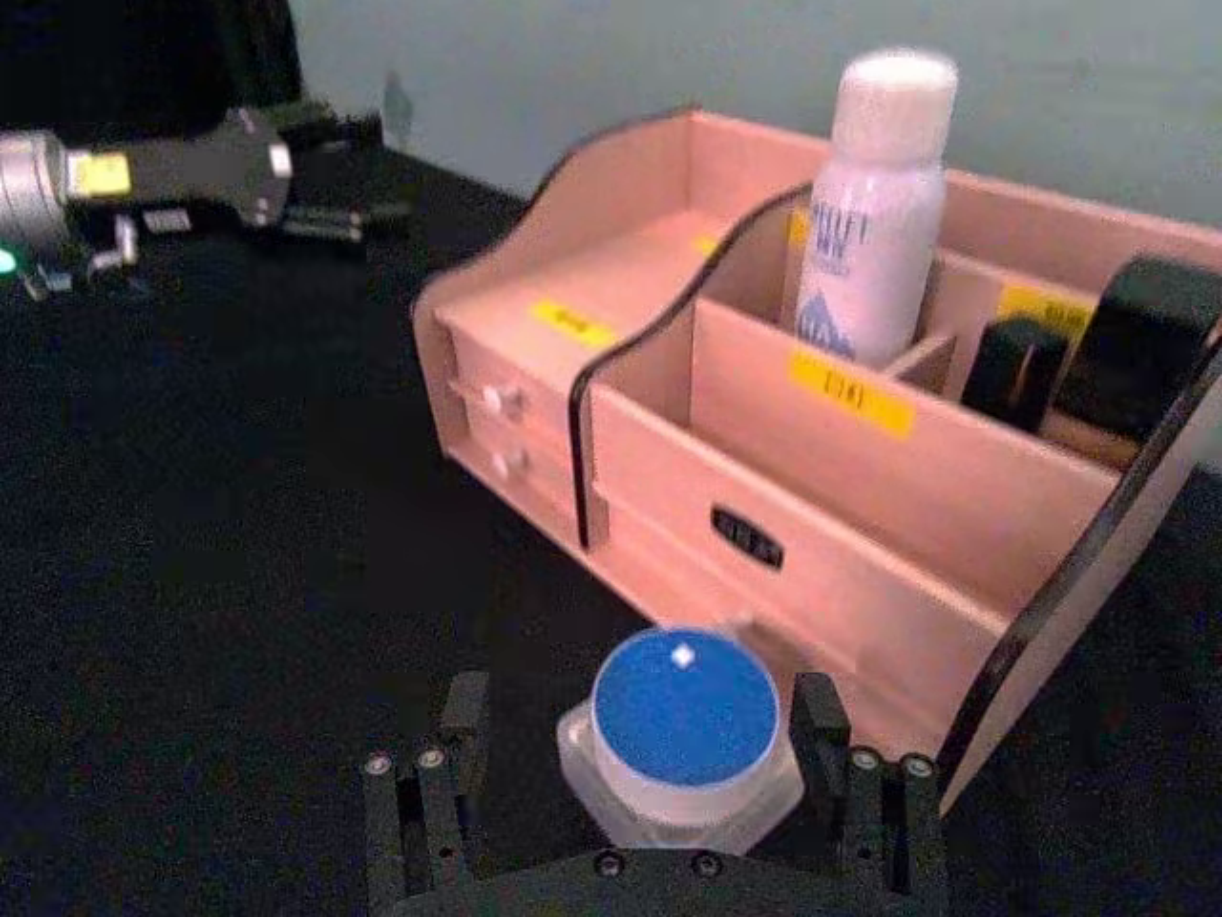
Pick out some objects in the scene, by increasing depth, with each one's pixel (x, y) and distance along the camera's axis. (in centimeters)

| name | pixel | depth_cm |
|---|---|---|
| small black box | [1014, 371] | 23.7 |
| white spray bottle | [879, 201] | 24.1 |
| wooden desk organizer | [621, 369] | 28.9 |

